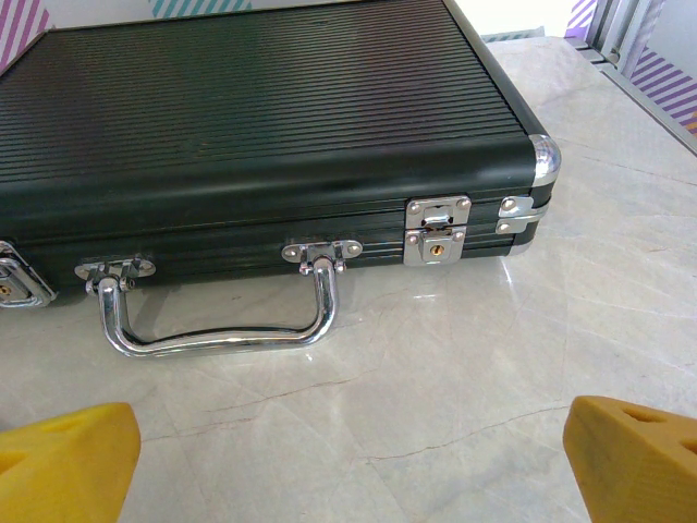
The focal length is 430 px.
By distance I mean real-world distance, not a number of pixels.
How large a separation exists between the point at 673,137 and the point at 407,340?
239mm

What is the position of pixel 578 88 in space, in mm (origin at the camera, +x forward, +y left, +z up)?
(330, -183, 136)

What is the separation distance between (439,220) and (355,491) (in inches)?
4.37

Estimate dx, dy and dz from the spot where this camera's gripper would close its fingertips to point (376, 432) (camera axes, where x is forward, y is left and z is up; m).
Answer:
(0.072, -0.011, -0.030)

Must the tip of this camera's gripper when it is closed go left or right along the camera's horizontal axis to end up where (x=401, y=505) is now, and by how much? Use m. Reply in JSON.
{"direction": "right", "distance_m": 0.019}

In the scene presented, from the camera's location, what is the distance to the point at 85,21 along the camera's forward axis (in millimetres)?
377

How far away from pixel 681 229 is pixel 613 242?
0.125ft

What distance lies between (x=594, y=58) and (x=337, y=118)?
34.3 centimetres

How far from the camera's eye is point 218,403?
0.177 m

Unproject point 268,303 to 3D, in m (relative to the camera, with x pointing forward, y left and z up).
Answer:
(0.208, 0.036, -0.020)

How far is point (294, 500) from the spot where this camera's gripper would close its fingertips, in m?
0.078

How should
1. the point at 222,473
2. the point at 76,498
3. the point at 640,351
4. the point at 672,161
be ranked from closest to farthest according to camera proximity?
the point at 76,498, the point at 222,473, the point at 640,351, the point at 672,161

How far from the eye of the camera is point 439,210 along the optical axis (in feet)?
0.588

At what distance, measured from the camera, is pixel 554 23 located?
1.395ft

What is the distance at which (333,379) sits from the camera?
0.180m

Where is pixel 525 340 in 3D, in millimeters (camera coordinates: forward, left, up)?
(187, -80, -34)

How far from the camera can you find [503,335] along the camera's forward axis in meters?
0.189

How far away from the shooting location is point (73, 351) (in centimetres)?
19.8

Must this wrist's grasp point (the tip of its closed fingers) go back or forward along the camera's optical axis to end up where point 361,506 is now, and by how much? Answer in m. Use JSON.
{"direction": "forward", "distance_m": 0.056}

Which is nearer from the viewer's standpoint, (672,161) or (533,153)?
(533,153)

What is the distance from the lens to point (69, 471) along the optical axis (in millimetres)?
73

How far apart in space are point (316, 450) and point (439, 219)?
10.5 centimetres

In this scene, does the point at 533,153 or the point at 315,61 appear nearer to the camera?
the point at 533,153

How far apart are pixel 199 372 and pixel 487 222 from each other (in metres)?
0.142

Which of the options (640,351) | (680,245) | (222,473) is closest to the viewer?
(222,473)

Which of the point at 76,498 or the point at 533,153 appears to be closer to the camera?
the point at 76,498

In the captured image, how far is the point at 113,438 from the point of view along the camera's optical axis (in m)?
0.086
